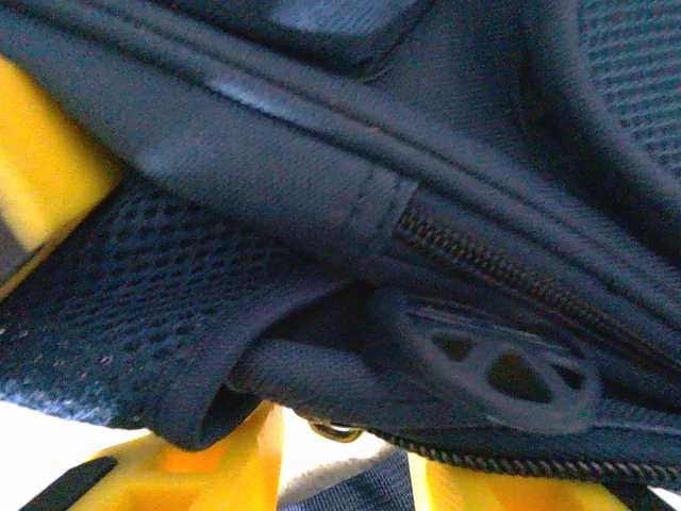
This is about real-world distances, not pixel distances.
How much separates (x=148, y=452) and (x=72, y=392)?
2.0cm

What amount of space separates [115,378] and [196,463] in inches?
0.79

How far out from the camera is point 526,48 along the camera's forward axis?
0.10 m

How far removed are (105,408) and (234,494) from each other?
2.1 centimetres

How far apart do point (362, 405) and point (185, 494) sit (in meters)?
0.03

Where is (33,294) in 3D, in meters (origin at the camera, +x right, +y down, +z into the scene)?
(-0.043, 0.005, 0.057)

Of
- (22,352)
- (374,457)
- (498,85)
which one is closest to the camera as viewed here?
(22,352)

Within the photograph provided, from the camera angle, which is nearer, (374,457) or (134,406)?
(134,406)

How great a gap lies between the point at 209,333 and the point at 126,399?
0.045ft

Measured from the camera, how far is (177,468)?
0.07 meters

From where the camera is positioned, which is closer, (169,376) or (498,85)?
(169,376)

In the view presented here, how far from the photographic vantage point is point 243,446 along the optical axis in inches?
2.66

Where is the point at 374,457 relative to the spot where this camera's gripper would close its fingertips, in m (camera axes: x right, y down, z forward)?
(0.011, 0.039, 0.059)

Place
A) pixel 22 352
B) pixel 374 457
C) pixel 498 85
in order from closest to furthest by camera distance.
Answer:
1. pixel 22 352
2. pixel 498 85
3. pixel 374 457

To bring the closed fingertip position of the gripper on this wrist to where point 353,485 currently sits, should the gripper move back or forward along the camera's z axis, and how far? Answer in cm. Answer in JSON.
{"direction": "forward", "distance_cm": 6.0}

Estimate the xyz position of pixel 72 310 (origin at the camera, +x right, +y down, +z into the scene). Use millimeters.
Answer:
(-38, 8, 59)

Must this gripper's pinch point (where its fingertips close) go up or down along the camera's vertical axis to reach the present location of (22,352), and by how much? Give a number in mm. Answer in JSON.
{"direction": "up", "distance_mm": 23}

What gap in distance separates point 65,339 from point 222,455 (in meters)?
0.03

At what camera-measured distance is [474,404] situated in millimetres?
58

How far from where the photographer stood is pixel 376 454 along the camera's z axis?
6.02 inches

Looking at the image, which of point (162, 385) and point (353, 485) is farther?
point (353, 485)

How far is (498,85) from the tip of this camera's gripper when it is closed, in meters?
0.09

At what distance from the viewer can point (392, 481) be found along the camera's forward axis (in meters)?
0.15

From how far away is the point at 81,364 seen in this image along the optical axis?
5.4 centimetres

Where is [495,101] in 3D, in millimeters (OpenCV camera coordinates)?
(38, -39, 104)

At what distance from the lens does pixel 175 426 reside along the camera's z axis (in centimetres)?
5.6

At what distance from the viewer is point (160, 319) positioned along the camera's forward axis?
0.205 feet
